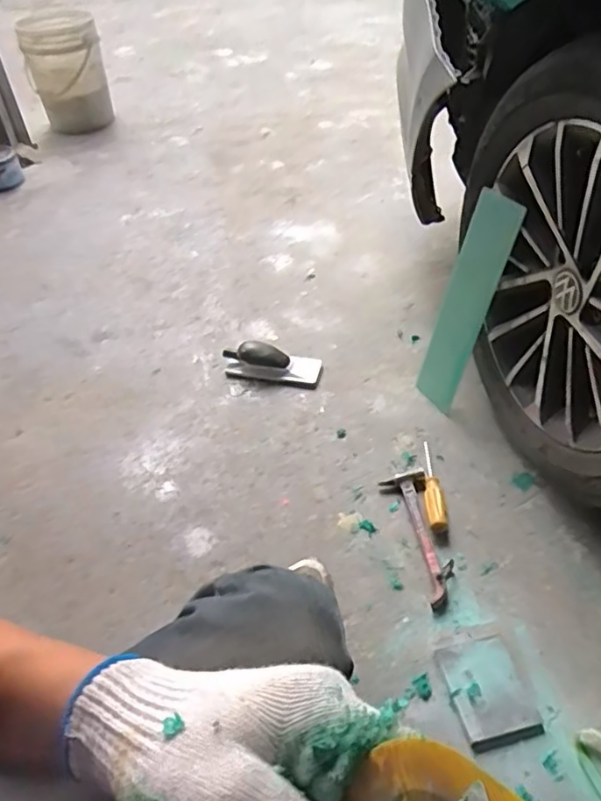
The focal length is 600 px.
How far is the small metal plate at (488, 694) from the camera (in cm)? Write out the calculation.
Opposite edges: (469, 640), (510, 744)
True size across the view: about 14.4 cm
Size in the image = sqrt((510 - 469)^2 + (744 - 640)^2) = 112 px
Distance = focal length * true size / size in the image = 600 * 14.4 / 112 = 77.1 cm
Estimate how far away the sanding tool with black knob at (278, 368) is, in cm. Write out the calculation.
Opposite edges: (222, 355), (322, 370)
True size across the view: about 21.1 cm
Size in the image = sqrt((322 - 222)^2 + (370 - 355)^2) = 101 px
Distance = focal length * true size / size in the image = 600 * 21.1 / 101 = 125.3 cm
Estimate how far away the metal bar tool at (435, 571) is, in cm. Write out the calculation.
Opposite edges: (387, 479), (445, 609)
True size across the view: about 22.6 cm
Size in the image = sqrt((445 - 387)^2 + (609 - 479)^2) = 142 px
Distance = focal length * true size / size in the image = 600 * 22.6 / 142 = 95.5 cm
